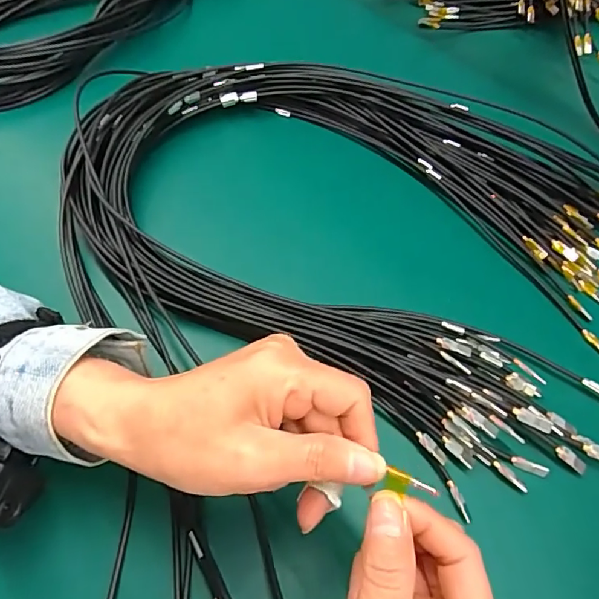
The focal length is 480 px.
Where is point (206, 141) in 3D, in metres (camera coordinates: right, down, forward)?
(-0.091, -0.157, 0.468)

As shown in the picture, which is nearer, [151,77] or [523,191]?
[523,191]

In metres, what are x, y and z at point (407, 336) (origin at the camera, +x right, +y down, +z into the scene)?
(0.077, 0.026, 0.338)

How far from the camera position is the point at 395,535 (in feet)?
0.616

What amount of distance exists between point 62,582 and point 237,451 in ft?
0.567

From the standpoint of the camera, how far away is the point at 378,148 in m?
0.457

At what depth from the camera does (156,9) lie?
555 millimetres

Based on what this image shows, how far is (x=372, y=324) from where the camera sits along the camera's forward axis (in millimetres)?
347

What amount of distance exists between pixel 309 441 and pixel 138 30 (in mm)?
530

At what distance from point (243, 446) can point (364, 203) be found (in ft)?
1.012

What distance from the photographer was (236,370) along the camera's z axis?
0.204 metres

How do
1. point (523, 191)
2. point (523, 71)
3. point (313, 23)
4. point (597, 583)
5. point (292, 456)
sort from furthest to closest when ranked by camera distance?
1. point (313, 23)
2. point (523, 71)
3. point (523, 191)
4. point (597, 583)
5. point (292, 456)

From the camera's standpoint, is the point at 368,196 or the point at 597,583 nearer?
the point at 597,583

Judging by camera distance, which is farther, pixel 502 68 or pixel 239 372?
pixel 502 68

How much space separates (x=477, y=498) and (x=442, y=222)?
230 mm

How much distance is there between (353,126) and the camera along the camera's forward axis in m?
0.467

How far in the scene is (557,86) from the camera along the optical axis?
0.533m

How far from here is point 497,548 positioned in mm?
294

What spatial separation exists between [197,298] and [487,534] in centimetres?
24.6

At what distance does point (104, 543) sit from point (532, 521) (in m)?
0.258

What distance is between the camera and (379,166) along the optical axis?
0.453 metres

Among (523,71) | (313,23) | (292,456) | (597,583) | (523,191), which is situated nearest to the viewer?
(292,456)

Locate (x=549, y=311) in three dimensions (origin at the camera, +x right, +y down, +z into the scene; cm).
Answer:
(20.4, 0.9, 37.8)
